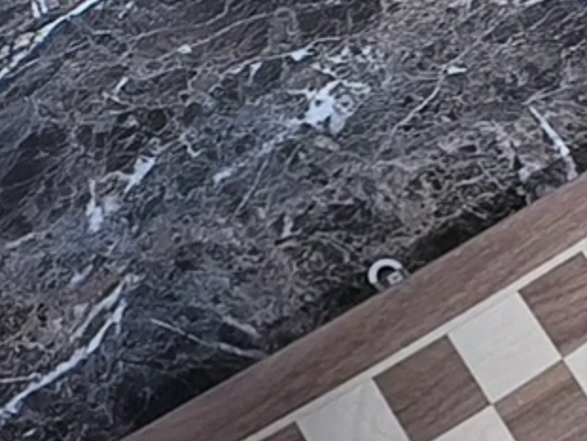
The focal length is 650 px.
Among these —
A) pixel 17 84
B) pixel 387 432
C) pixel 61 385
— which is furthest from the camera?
pixel 17 84

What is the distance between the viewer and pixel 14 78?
0.343 metres

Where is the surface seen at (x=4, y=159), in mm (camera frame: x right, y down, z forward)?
(-152, -34, 320)

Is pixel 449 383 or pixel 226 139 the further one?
pixel 226 139

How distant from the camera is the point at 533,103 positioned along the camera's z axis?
28.3 centimetres

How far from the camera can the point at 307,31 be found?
0.320 m

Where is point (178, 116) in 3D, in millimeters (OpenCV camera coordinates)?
(-56, -51, 310)

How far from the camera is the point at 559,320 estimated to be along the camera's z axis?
217 millimetres

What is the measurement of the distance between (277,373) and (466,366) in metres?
0.067

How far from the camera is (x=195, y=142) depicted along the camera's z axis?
0.991 ft

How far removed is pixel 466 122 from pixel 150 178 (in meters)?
0.147

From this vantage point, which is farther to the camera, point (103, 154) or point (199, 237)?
point (103, 154)

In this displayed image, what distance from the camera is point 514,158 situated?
274 millimetres

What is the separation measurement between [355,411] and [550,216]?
10.4cm

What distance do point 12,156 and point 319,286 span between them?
0.586ft

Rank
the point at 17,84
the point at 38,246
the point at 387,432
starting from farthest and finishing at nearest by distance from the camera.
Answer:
the point at 17,84 → the point at 38,246 → the point at 387,432

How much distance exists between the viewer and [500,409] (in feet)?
0.681

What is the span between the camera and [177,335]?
0.265 m

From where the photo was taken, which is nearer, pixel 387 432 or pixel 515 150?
pixel 387 432

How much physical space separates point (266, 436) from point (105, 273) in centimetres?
11.1

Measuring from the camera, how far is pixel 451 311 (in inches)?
8.87

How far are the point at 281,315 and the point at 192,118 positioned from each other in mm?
108

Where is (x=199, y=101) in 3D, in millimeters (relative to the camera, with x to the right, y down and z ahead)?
(-46, -58, 312)
